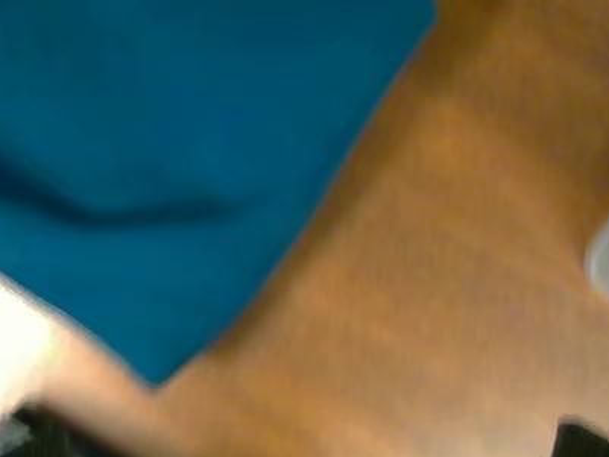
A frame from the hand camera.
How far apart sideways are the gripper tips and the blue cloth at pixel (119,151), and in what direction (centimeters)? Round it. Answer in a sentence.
The side offset from the fingertips to the blue cloth at pixel (119,151) works out to 9 cm left.

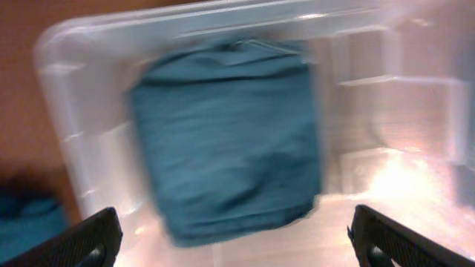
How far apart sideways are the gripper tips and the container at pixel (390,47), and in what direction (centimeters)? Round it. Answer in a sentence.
The side offset from the fingertips to the container at pixel (390,47) works out to 21 cm right.

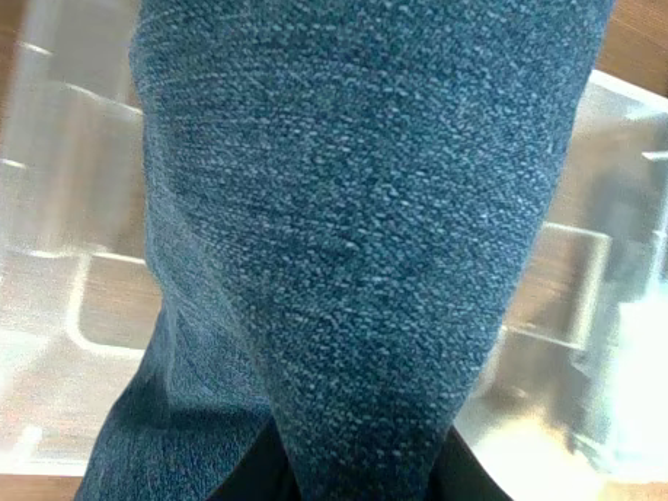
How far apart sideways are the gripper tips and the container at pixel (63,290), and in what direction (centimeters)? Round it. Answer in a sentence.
The side offset from the fingertips to the container at pixel (63,290) works out to 21 cm left.

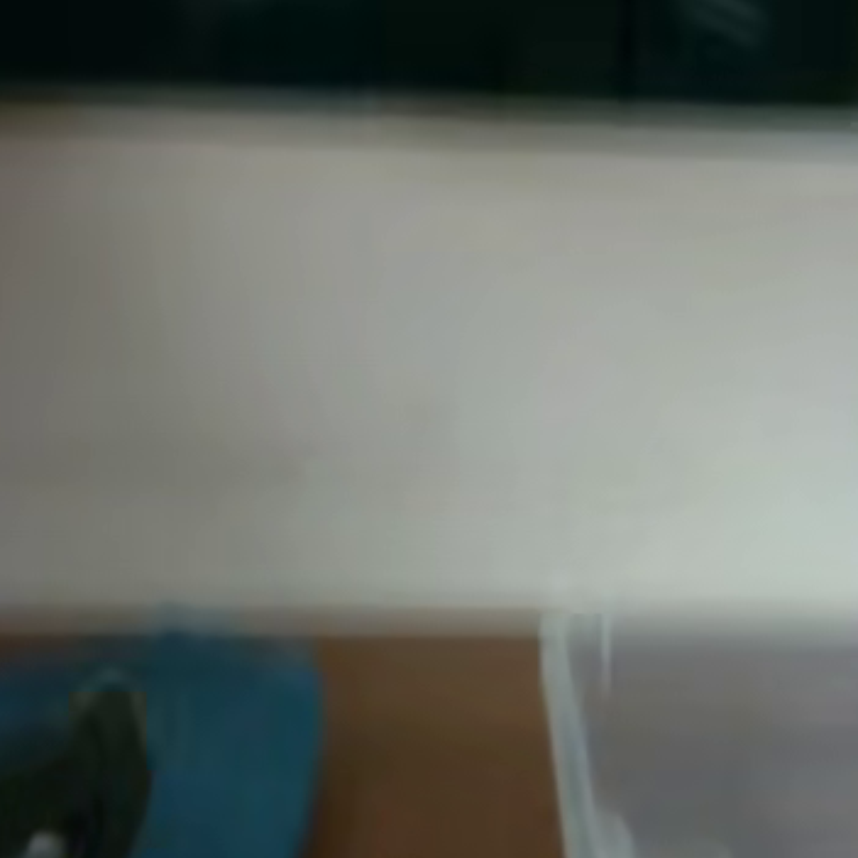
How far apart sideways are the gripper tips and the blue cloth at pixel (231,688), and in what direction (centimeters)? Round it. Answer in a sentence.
The side offset from the fingertips to the blue cloth at pixel (231,688) works out to 17 cm left.

